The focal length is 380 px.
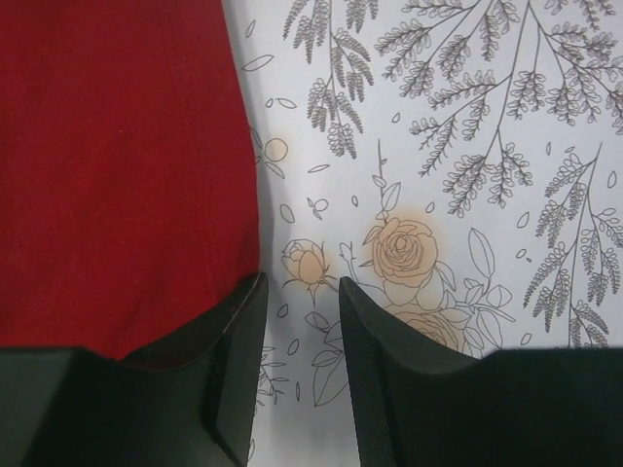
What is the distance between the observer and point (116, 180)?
0.142m

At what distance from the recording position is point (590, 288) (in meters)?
0.150

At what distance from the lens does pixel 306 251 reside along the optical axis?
6.04 inches

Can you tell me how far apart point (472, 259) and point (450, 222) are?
0.017 m

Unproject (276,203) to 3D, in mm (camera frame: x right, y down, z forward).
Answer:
(-11, -13, 153)

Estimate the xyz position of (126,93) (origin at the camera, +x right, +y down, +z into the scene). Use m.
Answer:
(-0.065, -0.053, 0.139)

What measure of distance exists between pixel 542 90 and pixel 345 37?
79 millimetres

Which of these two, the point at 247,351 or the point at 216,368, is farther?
the point at 247,351

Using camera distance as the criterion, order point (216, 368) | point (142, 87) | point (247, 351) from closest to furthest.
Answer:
point (216, 368) < point (247, 351) < point (142, 87)

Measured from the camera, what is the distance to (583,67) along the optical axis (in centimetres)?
14.5

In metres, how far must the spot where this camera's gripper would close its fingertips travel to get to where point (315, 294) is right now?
0.009

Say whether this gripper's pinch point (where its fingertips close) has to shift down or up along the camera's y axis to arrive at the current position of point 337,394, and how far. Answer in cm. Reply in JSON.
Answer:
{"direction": "down", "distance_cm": 4.7}

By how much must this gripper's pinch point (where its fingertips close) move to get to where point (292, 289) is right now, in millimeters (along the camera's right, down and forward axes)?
(-3, 3, 5)

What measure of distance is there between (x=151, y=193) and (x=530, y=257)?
148 mm

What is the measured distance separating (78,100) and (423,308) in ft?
0.508

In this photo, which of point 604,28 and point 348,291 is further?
point 604,28

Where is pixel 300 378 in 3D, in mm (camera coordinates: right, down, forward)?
(-1, 58, 157)

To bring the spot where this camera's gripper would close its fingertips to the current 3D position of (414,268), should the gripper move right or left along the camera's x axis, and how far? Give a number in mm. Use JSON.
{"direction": "right", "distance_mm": 45}

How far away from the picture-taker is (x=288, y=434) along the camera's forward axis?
0.158 meters

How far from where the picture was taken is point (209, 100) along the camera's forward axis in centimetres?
13.9

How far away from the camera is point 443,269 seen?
15.2 cm

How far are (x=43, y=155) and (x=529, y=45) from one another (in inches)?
7.46

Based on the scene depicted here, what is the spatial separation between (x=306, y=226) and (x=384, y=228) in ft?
0.101

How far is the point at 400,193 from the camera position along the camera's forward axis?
151mm

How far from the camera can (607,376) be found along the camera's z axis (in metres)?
0.032

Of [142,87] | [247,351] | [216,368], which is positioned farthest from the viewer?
[142,87]
